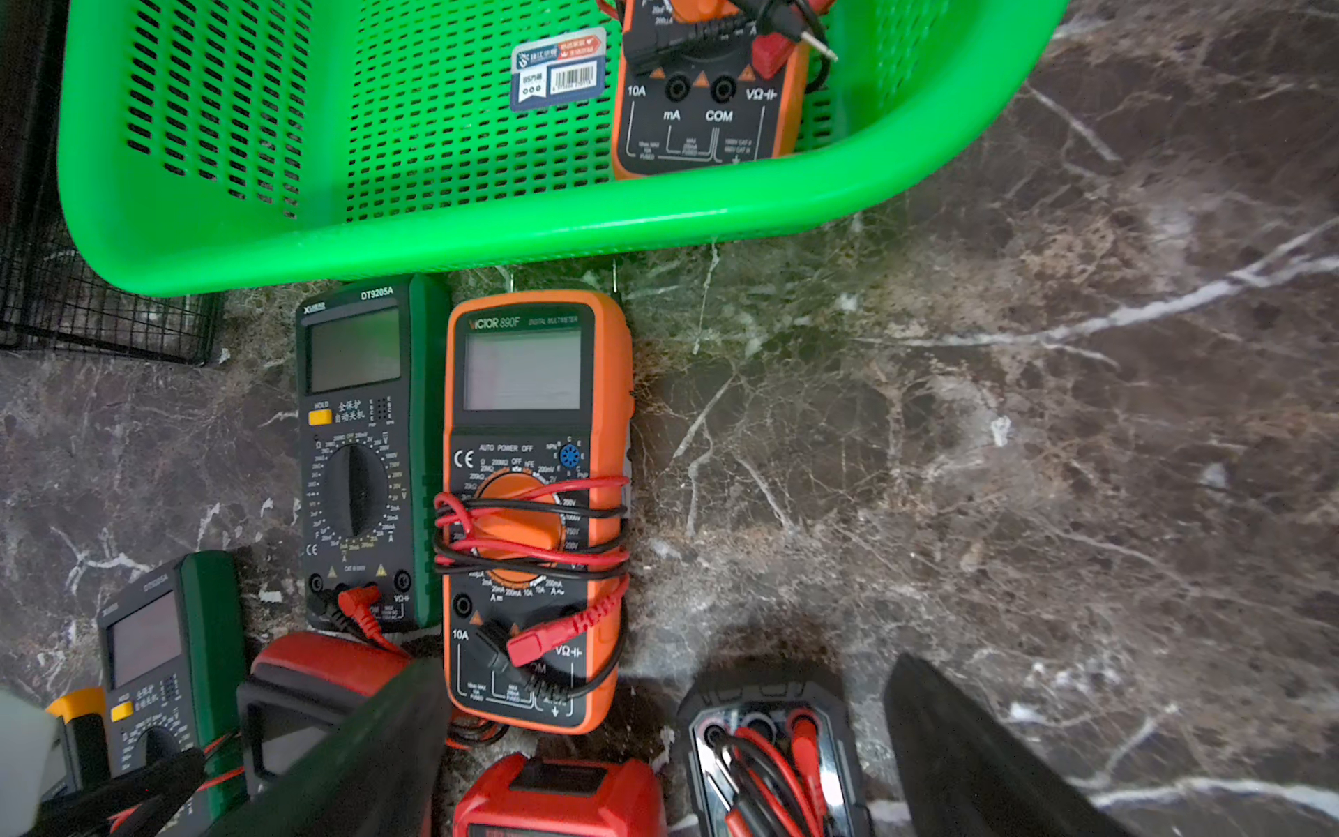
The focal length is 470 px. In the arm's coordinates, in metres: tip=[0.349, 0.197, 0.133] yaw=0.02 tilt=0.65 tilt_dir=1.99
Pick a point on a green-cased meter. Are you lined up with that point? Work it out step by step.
Green-cased meter: at (374, 326)
Spot straight below the gripper: (742, 577)
Error right in the image: about -0.186 m
Error up in the image: about 0.113 m
Image right, in the arm's axes = (cos(yaw), sin(yaw)) = (cos(0.02), sin(0.02)) = (1.000, 0.020)
Image up, in the arm's axes = (-sin(yaw), cos(yaw)) = (-0.020, 1.000)
Move = error right * image right + error up * image up = -0.186 * (1.000, 0.020) + 0.113 * (-0.020, 1.000) = (-0.188, 0.109) m
New position = tip + move = (0.349, 0.197) + (-0.188, 0.109) = (0.161, 0.306) m
Length of the move = sqrt((-0.188)^2 + 0.109^2) = 0.217 m
Lined up (within 0.02 m)? 0.217 >= 0.02, so no
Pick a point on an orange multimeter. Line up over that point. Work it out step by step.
Orange multimeter: at (532, 556)
Spot straight below the gripper: (742, 577)
Error right in the image: about -0.072 m
Error up in the image: about 0.012 m
Image right, in the arm's axes = (cos(yaw), sin(yaw)) = (cos(0.02), sin(0.02)) = (1.000, 0.020)
Image up, in the arm's axes = (-sin(yaw), cos(yaw)) = (-0.020, 1.000)
Move = error right * image right + error up * image up = -0.072 * (1.000, 0.020) + 0.012 * (-0.020, 1.000) = (-0.072, 0.011) m
New position = tip + move = (0.349, 0.197) + (-0.072, 0.011) = (0.277, 0.208) m
Length of the move = sqrt((-0.072)^2 + 0.011^2) = 0.073 m
Already lined up (within 0.02 m)? 0.073 >= 0.02, so no
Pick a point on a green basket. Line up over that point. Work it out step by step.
Green basket: at (290, 141)
Spot straight below the gripper: (742, 577)
Error right in the image: about -0.254 m
Error up in the image: about 0.220 m
Image right, in the arm's axes = (cos(yaw), sin(yaw)) = (cos(0.02), sin(0.02)) = (1.000, 0.020)
Image up, in the arm's axes = (-sin(yaw), cos(yaw)) = (-0.020, 1.000)
Move = error right * image right + error up * image up = -0.254 * (1.000, 0.020) + 0.220 * (-0.020, 1.000) = (-0.258, 0.215) m
New position = tip + move = (0.349, 0.197) + (-0.258, 0.215) = (0.091, 0.412) m
Length of the move = sqrt((-0.258)^2 + 0.215^2) = 0.336 m
Already lined up (within 0.02 m)? 0.336 >= 0.02, so no
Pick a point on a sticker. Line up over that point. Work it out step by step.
Sticker: at (555, 65)
Spot straight below the gripper: (742, 577)
Error right in the image: about -0.092 m
Error up in the image: about 0.241 m
Image right, in the arm's axes = (cos(yaw), sin(yaw)) = (cos(0.02), sin(0.02)) = (1.000, 0.020)
Image up, in the arm's axes = (-sin(yaw), cos(yaw)) = (-0.020, 1.000)
Move = error right * image right + error up * image up = -0.092 * (1.000, 0.020) + 0.241 * (-0.020, 1.000) = (-0.097, 0.239) m
New position = tip + move = (0.349, 0.197) + (-0.097, 0.239) = (0.252, 0.436) m
Length of the move = sqrt((-0.097)^2 + 0.239^2) = 0.258 m
Already lined up (within 0.02 m)? 0.258 >= 0.02, so no
